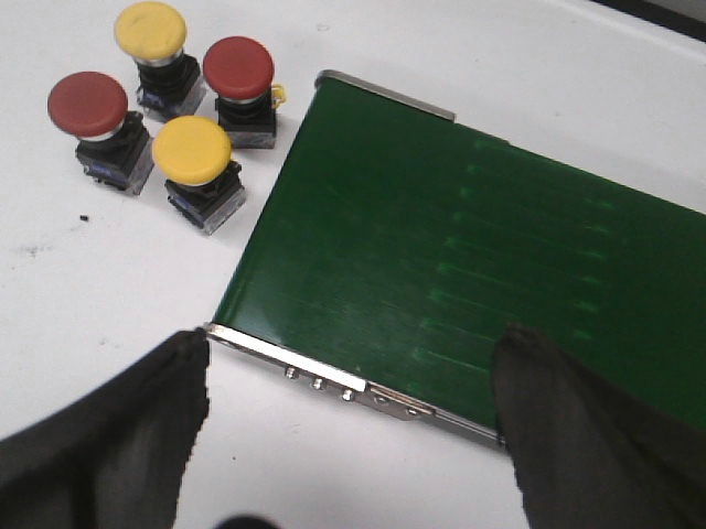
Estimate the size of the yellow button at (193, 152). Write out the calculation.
Actual size ≈ 3.8 cm
Endpoints: (165, 124), (217, 175)
Apparent size = sqrt((217 - 165)^2 + (175 - 124)^2) = 73 px
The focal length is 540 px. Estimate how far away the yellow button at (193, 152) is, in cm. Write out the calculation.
Depth = focal length * actual size / apparent size = 540 * 3.8 / 73 = 28.1 cm
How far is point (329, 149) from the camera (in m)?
0.29
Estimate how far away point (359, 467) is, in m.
0.30
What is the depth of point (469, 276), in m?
0.27
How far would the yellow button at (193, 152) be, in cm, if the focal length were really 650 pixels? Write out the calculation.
Depth = focal length * actual size / apparent size = 650 * 3.8 / 73 = 33.8 cm
